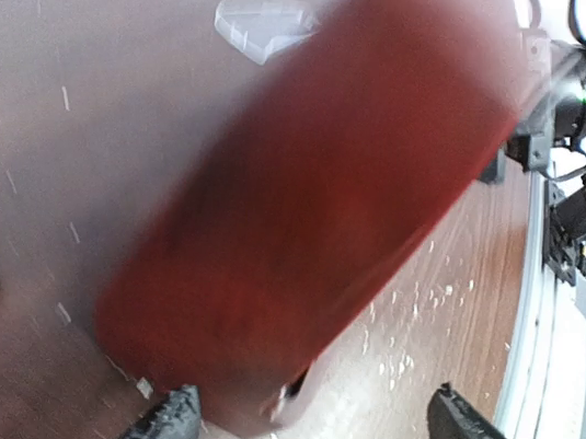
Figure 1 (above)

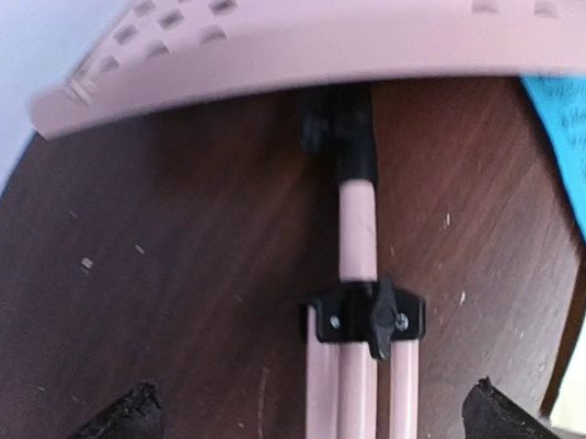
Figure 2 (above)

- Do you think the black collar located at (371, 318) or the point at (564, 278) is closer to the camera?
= black collar located at (371, 318)
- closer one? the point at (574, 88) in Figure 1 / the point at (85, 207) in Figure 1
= point at (574, 88) in Figure 1
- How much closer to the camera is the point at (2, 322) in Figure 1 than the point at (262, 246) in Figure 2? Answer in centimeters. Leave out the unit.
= 8.4
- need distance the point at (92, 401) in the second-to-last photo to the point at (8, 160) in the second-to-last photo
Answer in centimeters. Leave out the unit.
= 15.8
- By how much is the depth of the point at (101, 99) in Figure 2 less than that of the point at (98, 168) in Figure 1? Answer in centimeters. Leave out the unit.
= 3.6
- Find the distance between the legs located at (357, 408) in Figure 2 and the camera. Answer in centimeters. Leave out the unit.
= 13.9
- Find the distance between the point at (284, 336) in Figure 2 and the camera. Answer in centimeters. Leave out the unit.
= 21.6
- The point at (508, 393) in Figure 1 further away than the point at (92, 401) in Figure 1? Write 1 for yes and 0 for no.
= 1
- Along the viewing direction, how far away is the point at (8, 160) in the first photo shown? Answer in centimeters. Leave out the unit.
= 18.9
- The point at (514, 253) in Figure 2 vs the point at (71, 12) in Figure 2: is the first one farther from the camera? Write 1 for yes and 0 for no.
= 0
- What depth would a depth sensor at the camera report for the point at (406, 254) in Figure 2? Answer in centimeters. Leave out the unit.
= 21.0
